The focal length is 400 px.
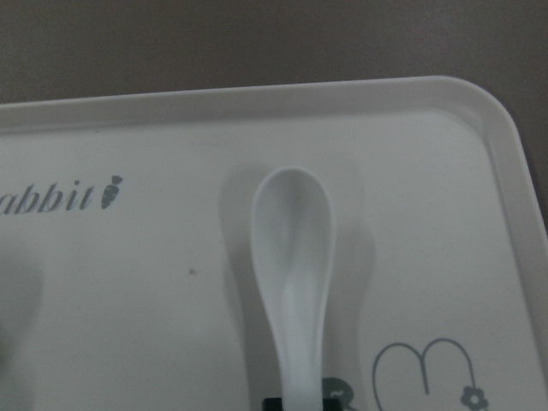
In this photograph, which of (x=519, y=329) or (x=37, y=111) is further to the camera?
(x=37, y=111)

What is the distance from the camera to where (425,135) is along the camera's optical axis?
0.653ft

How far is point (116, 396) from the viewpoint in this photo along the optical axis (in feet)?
0.54

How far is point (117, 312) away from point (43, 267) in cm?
4.2

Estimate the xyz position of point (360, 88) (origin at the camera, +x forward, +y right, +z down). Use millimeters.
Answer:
(200, 43, -60)

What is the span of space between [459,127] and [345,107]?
0.190ft

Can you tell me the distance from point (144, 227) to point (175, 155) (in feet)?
0.13

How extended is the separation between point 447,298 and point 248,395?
0.10 metres

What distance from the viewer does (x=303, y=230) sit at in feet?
0.55

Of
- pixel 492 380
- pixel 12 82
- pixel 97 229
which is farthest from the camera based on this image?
pixel 12 82

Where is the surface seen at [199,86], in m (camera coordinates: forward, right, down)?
(0.212, -0.040, -0.064)

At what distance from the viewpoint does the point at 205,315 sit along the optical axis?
0.571 ft

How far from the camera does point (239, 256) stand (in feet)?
0.60

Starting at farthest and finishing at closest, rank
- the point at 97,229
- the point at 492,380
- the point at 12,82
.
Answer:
1. the point at 12,82
2. the point at 97,229
3. the point at 492,380

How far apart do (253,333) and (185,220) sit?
60mm

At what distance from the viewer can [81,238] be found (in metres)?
0.18

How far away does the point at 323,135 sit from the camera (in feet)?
0.66

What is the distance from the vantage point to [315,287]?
0.508 ft

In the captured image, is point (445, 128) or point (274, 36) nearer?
point (445, 128)

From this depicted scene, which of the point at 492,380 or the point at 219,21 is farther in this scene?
the point at 219,21

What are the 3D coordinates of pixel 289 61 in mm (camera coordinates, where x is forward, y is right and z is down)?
(216, 8, -80)

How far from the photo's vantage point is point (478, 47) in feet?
0.71

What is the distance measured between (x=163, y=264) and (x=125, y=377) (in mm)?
49
